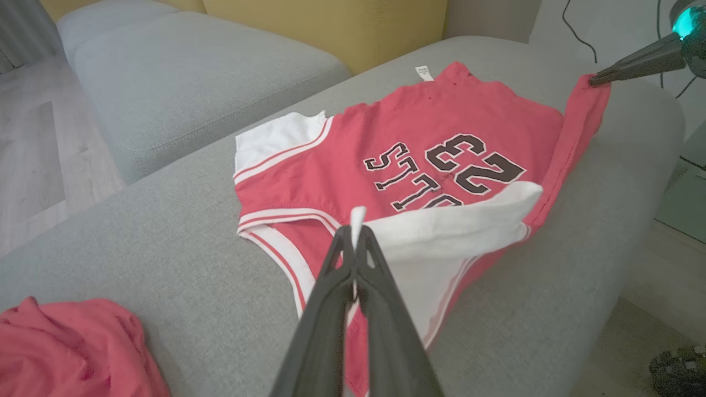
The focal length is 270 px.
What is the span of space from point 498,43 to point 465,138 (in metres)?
0.437

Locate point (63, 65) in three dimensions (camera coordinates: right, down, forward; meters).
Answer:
(-2.254, -1.135, 1.954)

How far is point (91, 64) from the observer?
79.7 cm

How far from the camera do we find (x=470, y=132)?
35.3cm

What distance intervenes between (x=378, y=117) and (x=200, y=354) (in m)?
0.341

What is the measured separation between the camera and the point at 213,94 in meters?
0.559

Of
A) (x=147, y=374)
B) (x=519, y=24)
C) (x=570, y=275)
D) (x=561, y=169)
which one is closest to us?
(x=147, y=374)

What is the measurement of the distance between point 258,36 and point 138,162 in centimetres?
55.2

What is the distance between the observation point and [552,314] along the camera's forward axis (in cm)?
23.0

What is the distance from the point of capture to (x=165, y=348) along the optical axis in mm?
208

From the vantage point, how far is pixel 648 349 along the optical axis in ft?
1.646

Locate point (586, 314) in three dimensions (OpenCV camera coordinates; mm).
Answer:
(215, 96, 240)

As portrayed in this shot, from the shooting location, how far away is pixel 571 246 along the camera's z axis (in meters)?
0.265

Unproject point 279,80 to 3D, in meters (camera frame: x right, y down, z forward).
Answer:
(-0.165, -0.295, 0.606)

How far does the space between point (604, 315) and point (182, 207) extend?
0.457 metres

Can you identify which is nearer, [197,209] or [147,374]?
[147,374]

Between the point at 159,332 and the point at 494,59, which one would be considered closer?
the point at 159,332

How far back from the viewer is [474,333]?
0.705ft

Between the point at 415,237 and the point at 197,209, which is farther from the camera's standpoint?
the point at 197,209

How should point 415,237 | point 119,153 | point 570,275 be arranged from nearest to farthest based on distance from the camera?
1. point 415,237
2. point 570,275
3. point 119,153

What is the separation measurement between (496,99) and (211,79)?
57.8cm

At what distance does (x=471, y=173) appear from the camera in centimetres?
30.8

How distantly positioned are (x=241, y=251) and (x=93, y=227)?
0.685 ft
